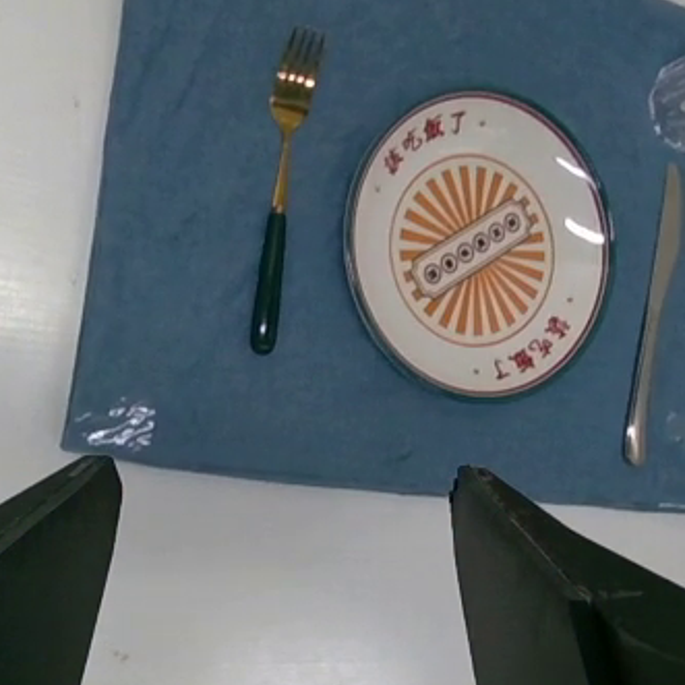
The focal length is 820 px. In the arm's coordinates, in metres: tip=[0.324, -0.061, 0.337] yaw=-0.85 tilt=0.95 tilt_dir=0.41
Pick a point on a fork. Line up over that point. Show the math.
Fork: pixel (301, 61)
Spot straight below the gripper: (81, 419)
Error right in the picture ≈ 0.124 m
Error up in the picture ≈ 0.212 m
Picture right, in the arm's axes = (cos(yaw), sin(yaw)) = (cos(-0.85), sin(-0.85)) = (0.660, -0.751)
Picture up, in the arm's axes = (-sin(yaw), cos(yaw)) = (0.751, 0.660)
Move = error right * picture right + error up * picture up = 0.124 * (0.660, -0.751) + 0.212 * (0.751, 0.660) = (0.241, 0.047) m
New position = tip + move = (0.324, -0.061) + (0.241, 0.047) = (0.565, -0.014) m
Distance to move = sqrt(0.241^2 + 0.047^2) = 0.246 m
Lined up before the move (within 0.02 m)? 0.246 >= 0.02, so no
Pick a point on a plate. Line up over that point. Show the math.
Plate: pixel (474, 224)
Spot straight below the gripper: (81, 419)
Error right in the picture ≈ 0.247 m
Error up in the picture ≈ 0.125 m
Picture right, in the arm's axes = (cos(yaw), sin(yaw)) = (cos(-0.85), sin(-0.85)) = (0.660, -0.751)
Picture up, in the arm's axes = (-sin(yaw), cos(yaw)) = (0.751, 0.660)
Move = error right * picture right + error up * picture up = 0.247 * (0.660, -0.751) + 0.125 * (0.751, 0.660) = (0.257, -0.103) m
New position = tip + move = (0.324, -0.061) + (0.257, -0.103) = (0.581, -0.164) m
Distance to move = sqrt(0.257^2 + (-0.103)^2) = 0.277 m
Lined up before the move (within 0.02 m)? 0.277 >= 0.02, so no
